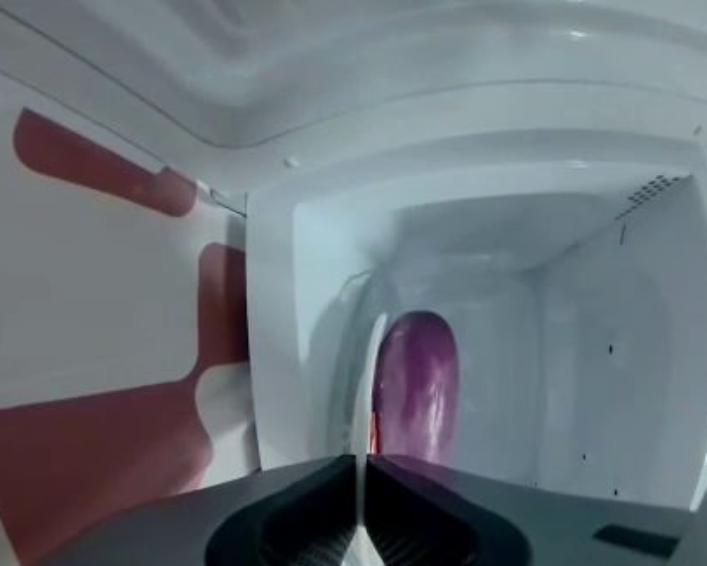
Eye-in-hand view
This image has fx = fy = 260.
* **point (325,438) observed depth:** 11 cm
* **sensor-to-point (330,271) distance:** 14 cm
* **real distance the eggplant at (417,384) to point (325,438):** 6 cm
* **the eggplant at (417,384) vs point (499,438) nearer:** the eggplant at (417,384)
* **farther of point (440,247) and point (223,124):** point (440,247)
* **point (455,125) camera distance:** 8 cm
